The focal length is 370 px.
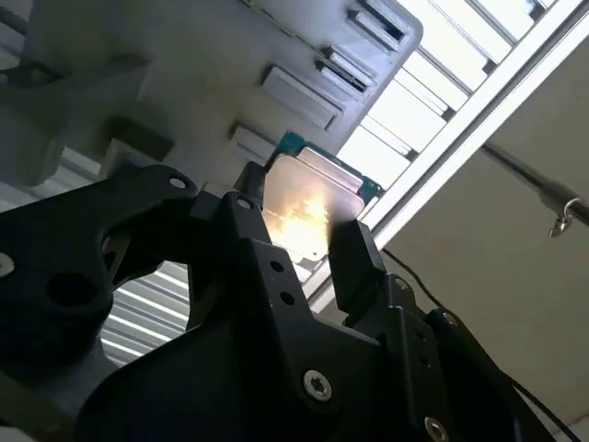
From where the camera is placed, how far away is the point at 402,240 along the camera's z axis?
1319 mm

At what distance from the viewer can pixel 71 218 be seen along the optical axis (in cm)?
7.4

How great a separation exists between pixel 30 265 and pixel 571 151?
4.870ft

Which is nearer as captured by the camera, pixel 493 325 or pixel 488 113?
pixel 488 113

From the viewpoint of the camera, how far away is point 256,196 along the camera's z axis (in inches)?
4.78

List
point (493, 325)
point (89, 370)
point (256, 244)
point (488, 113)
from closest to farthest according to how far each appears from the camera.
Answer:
1. point (89, 370)
2. point (256, 244)
3. point (488, 113)
4. point (493, 325)

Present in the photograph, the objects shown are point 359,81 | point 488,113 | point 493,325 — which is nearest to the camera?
point 359,81

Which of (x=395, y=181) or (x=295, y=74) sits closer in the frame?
(x=295, y=74)

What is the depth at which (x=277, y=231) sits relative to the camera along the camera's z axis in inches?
5.98

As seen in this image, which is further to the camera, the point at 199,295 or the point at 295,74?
the point at 295,74

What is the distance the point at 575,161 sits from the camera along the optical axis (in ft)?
3.928

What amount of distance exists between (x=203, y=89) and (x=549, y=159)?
1309 mm

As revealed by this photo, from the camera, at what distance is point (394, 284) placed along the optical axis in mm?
117

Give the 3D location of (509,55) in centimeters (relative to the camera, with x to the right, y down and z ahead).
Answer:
(15.2, -11.6, 25.3)

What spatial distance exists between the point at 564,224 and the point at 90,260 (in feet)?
1.679

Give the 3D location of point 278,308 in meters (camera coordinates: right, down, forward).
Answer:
(-0.003, 0.018, 0.073)

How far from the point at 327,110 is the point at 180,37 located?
0.108m

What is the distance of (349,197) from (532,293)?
1649 millimetres

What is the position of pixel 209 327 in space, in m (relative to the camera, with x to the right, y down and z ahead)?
(-0.017, 0.022, 0.073)

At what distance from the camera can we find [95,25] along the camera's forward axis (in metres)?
0.231

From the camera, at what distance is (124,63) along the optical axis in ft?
0.744

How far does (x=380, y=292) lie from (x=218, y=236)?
0.179 ft

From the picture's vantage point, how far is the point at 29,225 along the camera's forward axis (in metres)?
0.068
